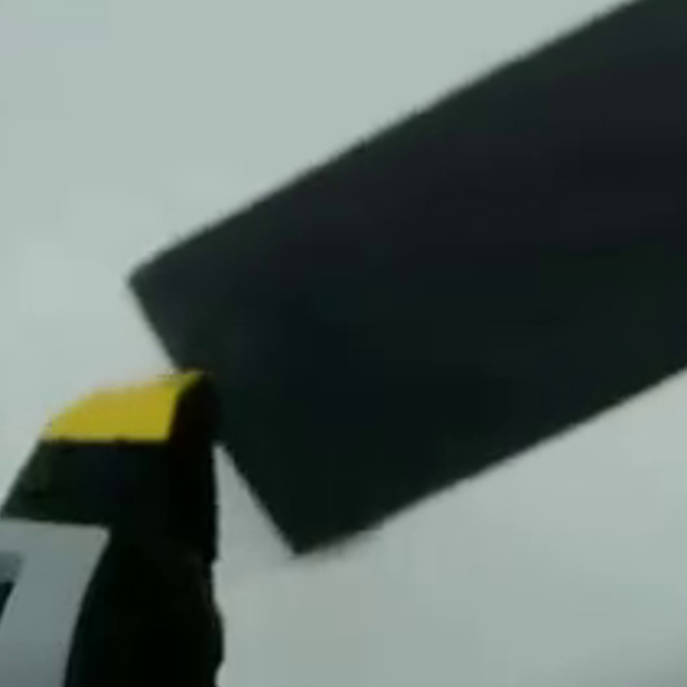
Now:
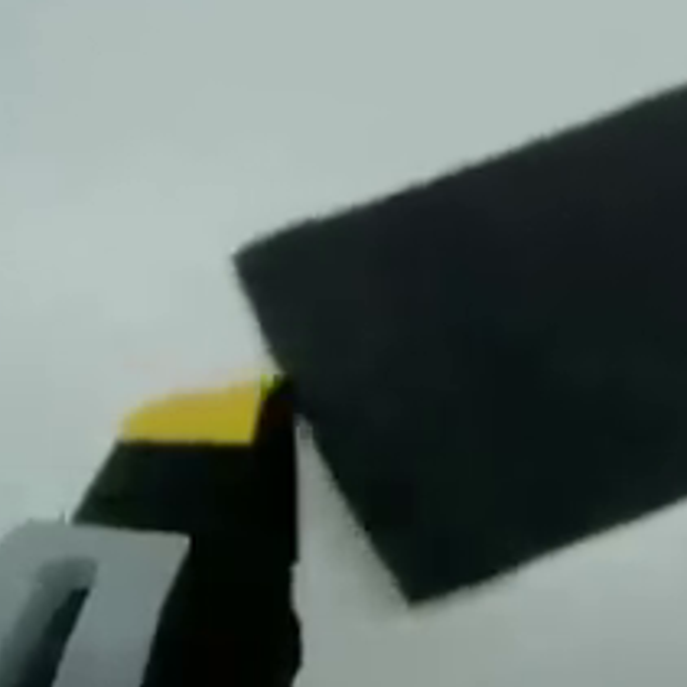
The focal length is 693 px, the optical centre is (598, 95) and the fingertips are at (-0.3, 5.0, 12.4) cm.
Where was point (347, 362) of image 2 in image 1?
[234, 354]
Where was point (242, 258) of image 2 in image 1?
[135, 278]
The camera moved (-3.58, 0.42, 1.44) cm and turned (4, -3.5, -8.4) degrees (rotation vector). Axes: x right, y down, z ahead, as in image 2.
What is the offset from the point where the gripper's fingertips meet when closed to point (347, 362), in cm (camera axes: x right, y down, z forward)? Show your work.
Match in image 1: (234, 354)
Lens distortion: too large to triangulate
Depth ≈ 13.2 cm
Right of the camera ≈ -5.3 cm
Down from the camera ≈ 5.6 cm
From the fingertips = (right, down, depth) - fingertips = (-5.3, 5.6, 13.2) - (-0.3, 5.0, 12.4) = (-5.0, 0.6, 0.8) cm
Between the fingers? no
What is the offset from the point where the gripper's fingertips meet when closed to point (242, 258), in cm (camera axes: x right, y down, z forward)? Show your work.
Match in image 1: (135, 278)
Lens distortion: too large to triangulate
Depth ≈ 13.9 cm
Right of the camera ≈ -8.1 cm
Down from the camera ≈ 3.7 cm
From the fingertips = (right, down, depth) - fingertips = (-8.1, 3.7, 13.9) - (-0.3, 5.0, 12.4) = (-7.8, -1.3, 1.5) cm
Between the fingers? no
